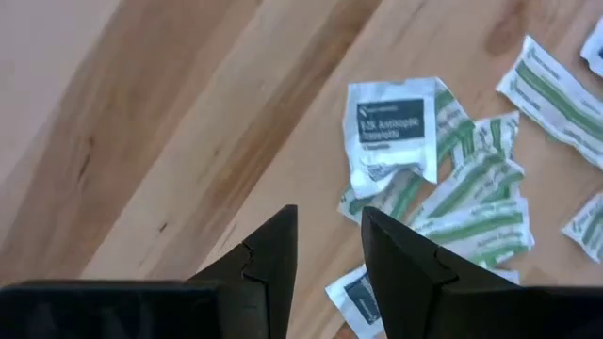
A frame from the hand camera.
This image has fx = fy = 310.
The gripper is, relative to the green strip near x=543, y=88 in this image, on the left.
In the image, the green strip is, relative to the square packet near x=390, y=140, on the right.
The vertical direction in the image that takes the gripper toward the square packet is up.
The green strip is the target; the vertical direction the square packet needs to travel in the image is up.
